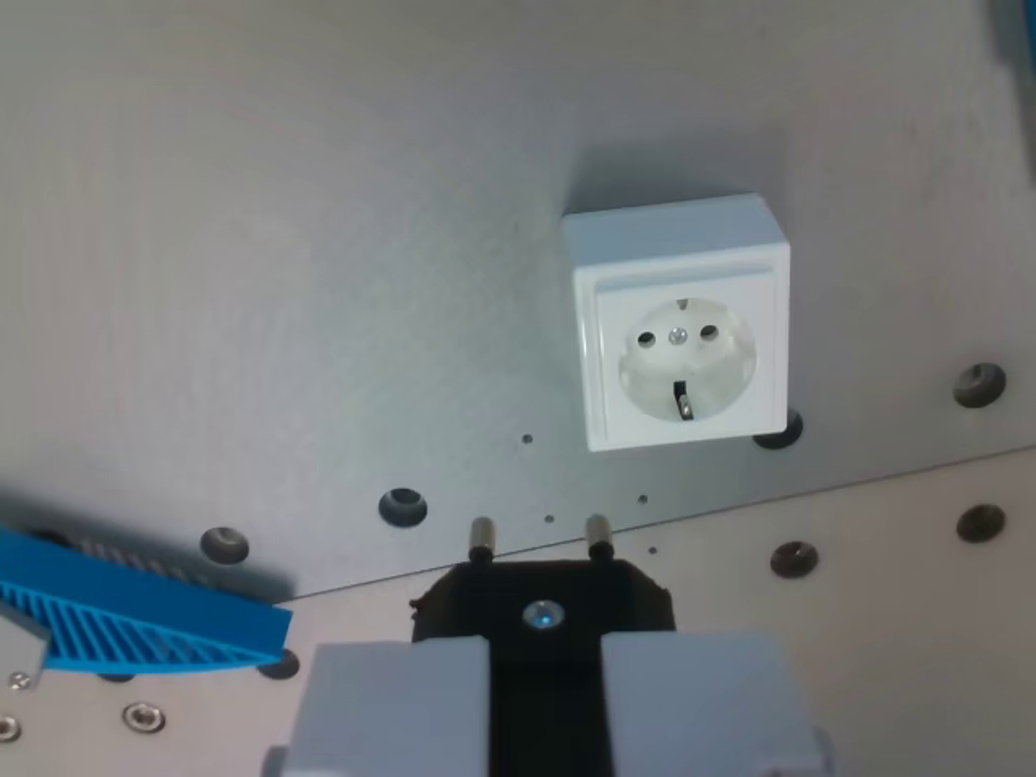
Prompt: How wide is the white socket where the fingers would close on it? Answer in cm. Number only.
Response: 6.2

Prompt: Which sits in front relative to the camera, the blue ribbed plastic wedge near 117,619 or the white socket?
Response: white socket

